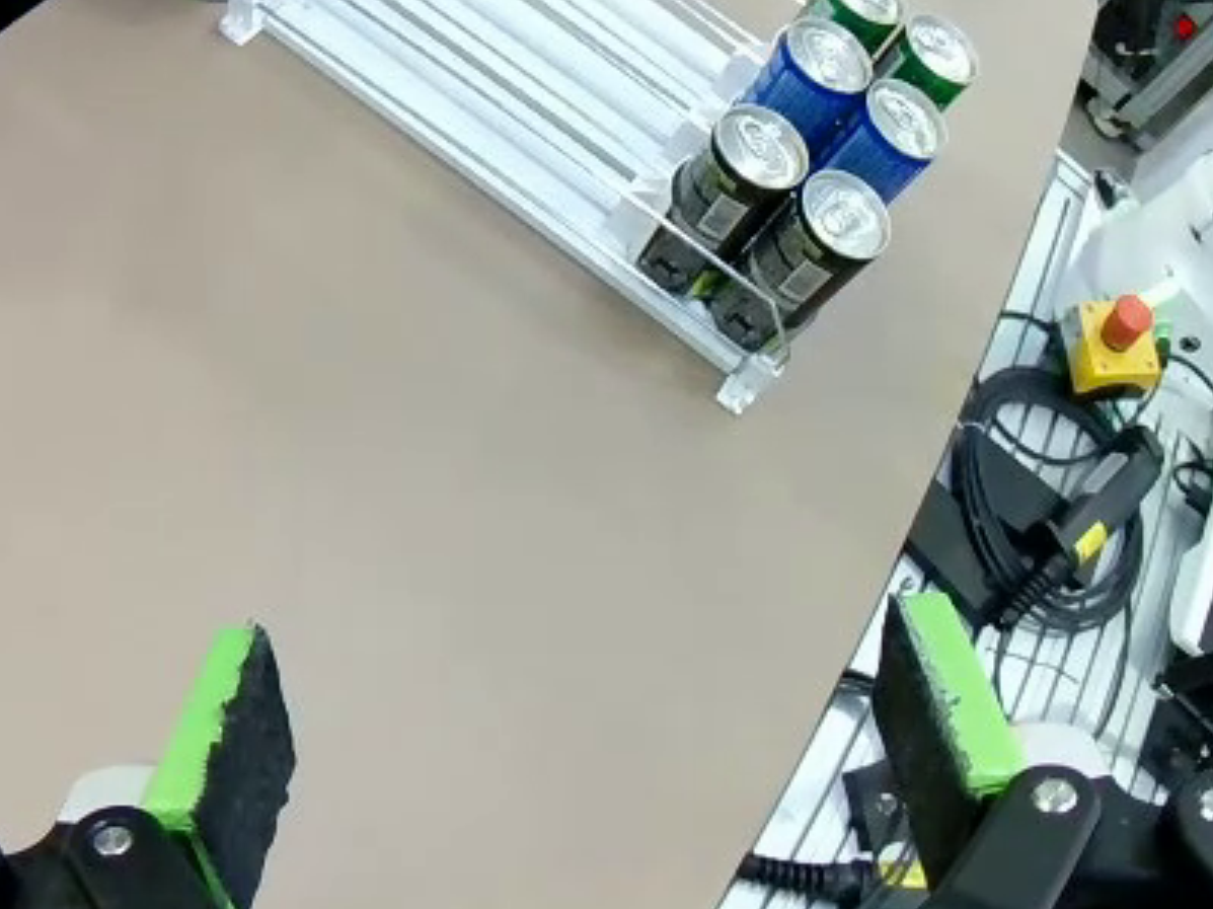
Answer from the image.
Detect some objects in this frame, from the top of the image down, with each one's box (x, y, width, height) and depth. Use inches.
green soda can: [879, 15, 100, 94]; 23.1 in
blue soda can: [742, 18, 131, 140]; 22.3 in
blue soda can: [818, 79, 127, 125]; 21.6 in
black soda can: [635, 103, 174, 192]; 21.1 in

